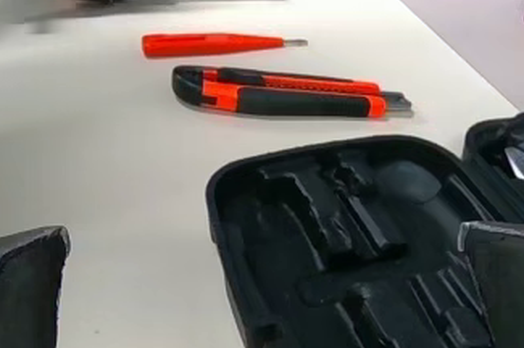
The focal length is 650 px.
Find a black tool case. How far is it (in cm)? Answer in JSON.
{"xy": [357, 298], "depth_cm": 27.0}
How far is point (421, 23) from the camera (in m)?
0.511
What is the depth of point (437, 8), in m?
0.533
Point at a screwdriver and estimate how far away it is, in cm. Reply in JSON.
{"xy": [210, 44], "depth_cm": 44.7}
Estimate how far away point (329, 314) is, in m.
0.266
